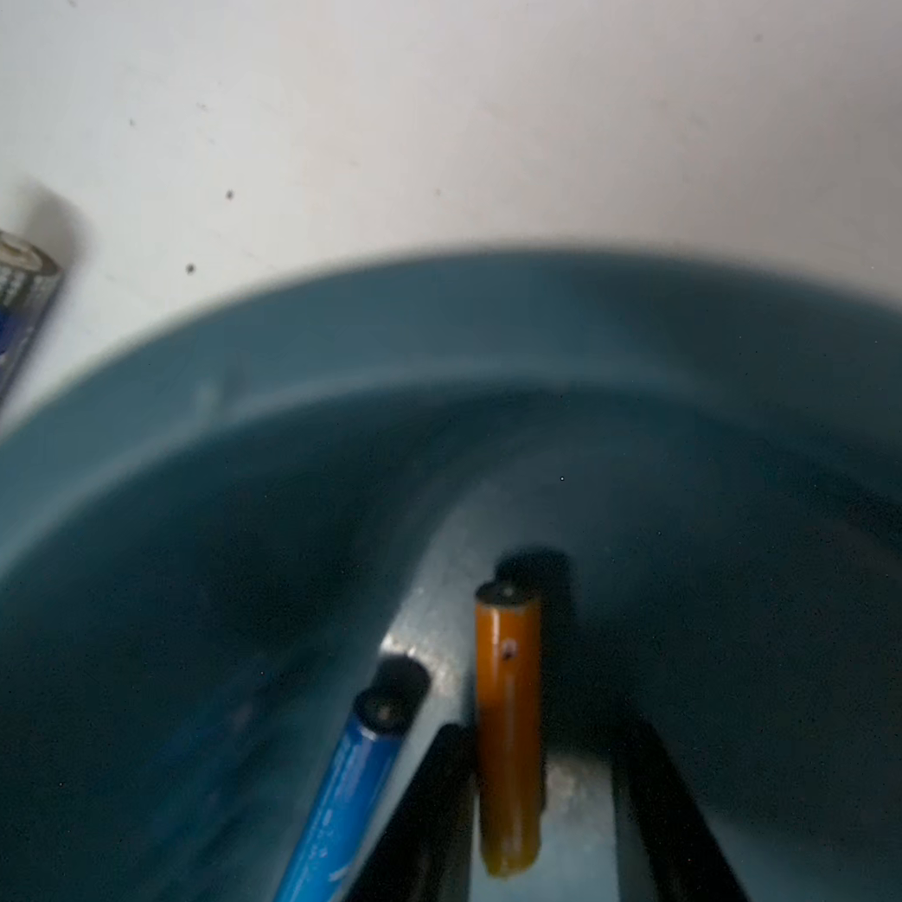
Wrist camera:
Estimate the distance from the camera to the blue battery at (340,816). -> It's about 9.4cm away.
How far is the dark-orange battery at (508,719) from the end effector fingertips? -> That's about 1.5cm.
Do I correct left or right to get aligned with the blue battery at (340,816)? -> My answer: left.
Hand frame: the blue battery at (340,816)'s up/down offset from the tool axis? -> It's 0.6cm down.
